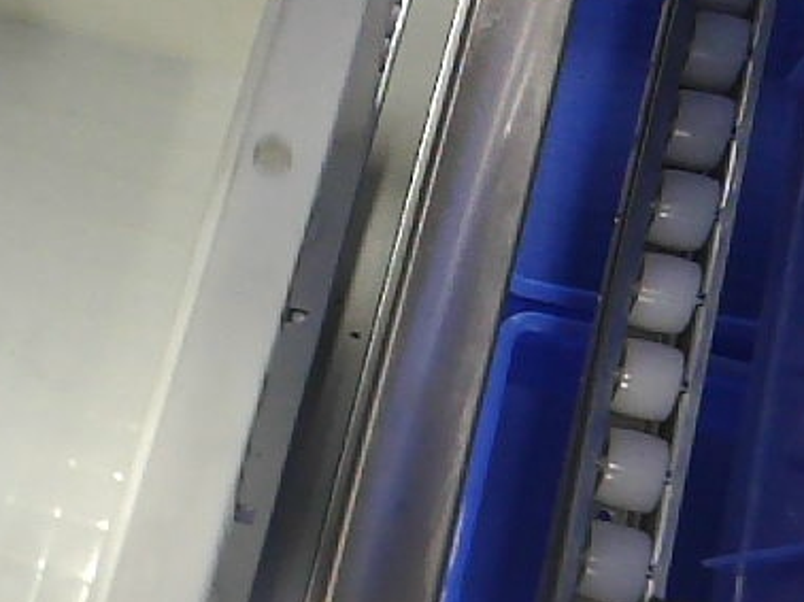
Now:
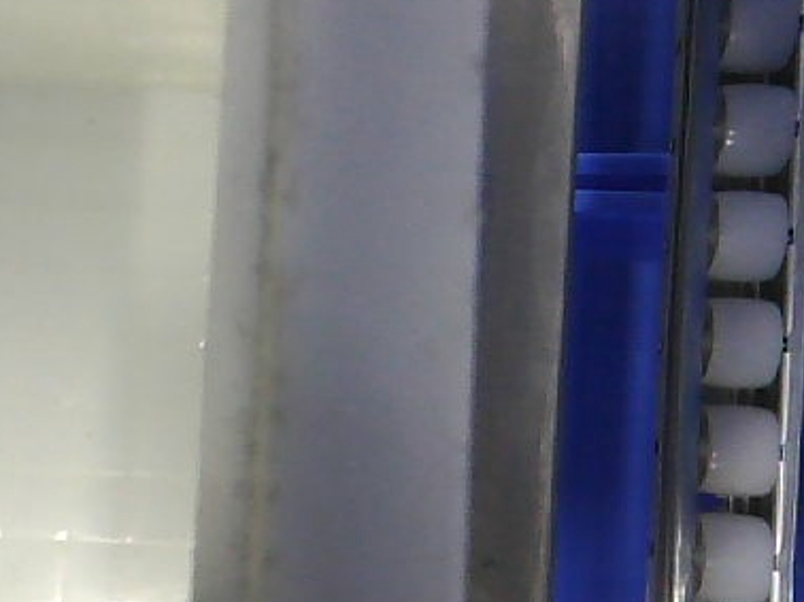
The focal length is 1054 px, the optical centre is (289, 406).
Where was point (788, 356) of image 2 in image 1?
[686, 397]
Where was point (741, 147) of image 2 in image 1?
[673, 220]
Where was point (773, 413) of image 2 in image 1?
[667, 443]
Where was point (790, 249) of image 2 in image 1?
[701, 310]
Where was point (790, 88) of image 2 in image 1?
[720, 182]
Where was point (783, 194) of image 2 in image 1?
[702, 265]
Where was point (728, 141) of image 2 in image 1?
[663, 213]
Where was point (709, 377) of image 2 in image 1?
[618, 402]
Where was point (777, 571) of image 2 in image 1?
[650, 576]
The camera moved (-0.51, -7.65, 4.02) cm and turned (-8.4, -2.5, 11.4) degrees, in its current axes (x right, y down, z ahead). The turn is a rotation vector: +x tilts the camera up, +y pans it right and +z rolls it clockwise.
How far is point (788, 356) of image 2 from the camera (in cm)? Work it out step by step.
In image 1: (686, 397)
Lens distortion: small
With the camera's turn undone = (686, 397) rotated by (8.4, 2.5, -11.4) degrees = (721, 154)
Disparity in y = 154 − 356 = -202 px
Pixels from centre = 154 − 406 = -252 px
Depth = (focal length × move down − pixels from centre × move ahead) / disparity = (1054 × (-7.65) − (-252) × 4.02) / (-202) = (-8063.1 − (-1013.04)) / (-202) = -7050.06 / (-202) = 34.9 cm
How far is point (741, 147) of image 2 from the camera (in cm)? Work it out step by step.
In image 1: (673, 220)
Lens distortion: small
With the camera's turn undone = (673, 220) rotated by (8.4, 2.5, -11.4) degrees = (681, -31)
Disparity in y = -31 − 147 = -178 px
Pixels from centre = -31 − 406 = -437 px
Depth = (focal length × move down − pixels from centre × move ahead) / disparity = (1054 × (-7.65) − (-437) × 4.02) / (-178) = (-8063.1 − (-1756.74)) / (-178) = -6306.36 / (-178) = 35.4 cm
